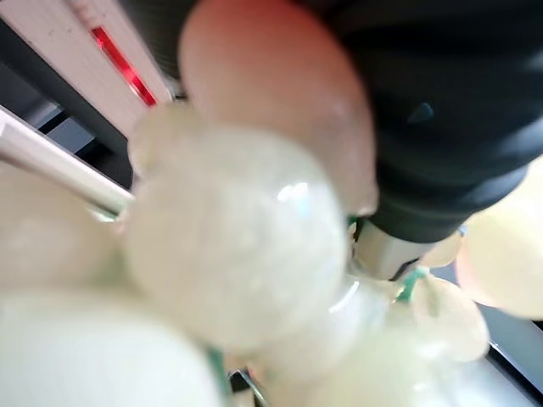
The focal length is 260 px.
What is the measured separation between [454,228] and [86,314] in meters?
0.111

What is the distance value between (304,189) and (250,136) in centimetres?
2.4

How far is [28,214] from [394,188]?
0.414ft

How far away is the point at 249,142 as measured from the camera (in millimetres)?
83

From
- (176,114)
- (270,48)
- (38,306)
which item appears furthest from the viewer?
(176,114)

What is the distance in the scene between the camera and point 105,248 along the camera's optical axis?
97 mm

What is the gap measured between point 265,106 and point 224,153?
0.036m

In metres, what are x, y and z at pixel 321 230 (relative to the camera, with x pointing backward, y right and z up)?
(-0.091, 0.015, -0.004)

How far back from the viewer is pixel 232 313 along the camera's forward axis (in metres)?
0.113

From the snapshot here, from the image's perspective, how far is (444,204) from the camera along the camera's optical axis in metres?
0.065

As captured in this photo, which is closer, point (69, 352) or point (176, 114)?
point (69, 352)

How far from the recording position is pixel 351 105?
60 millimetres

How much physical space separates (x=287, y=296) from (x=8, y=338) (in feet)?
0.276

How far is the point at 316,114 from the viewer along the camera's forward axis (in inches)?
2.46

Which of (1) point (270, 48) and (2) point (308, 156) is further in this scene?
(2) point (308, 156)

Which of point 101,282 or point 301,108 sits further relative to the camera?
point 101,282

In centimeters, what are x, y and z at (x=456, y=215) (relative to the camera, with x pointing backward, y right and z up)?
(-6.8, 4.6, 0.1)

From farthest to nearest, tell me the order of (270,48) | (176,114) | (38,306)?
1. (176,114)
2. (38,306)
3. (270,48)

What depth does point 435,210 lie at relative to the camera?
2.64 inches

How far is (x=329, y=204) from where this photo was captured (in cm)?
8.9

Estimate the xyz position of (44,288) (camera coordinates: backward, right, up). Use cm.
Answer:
(-8.3, -7.3, -2.1)

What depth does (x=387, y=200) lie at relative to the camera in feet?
0.237

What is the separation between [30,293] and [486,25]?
0.420ft
